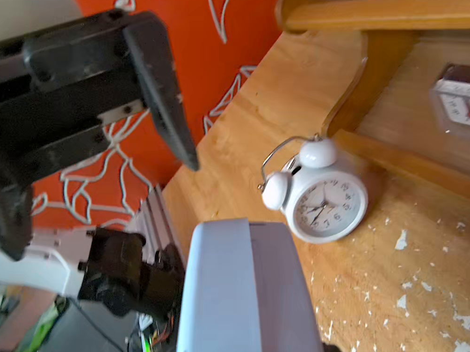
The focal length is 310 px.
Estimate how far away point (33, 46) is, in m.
0.16
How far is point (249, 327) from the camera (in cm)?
8.1
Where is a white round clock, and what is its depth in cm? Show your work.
Position in the image: (317, 192)
Endpoints: (283, 212), (348, 162)
Size in the image = sqrt((348 - 283)^2 + (212 - 162)^2) = 82 px
True size ≈ 7.6 cm
Distance = focal length * true size / size in the image = 310 * 7.6 / 82 = 28.7 cm
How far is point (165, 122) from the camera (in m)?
0.18
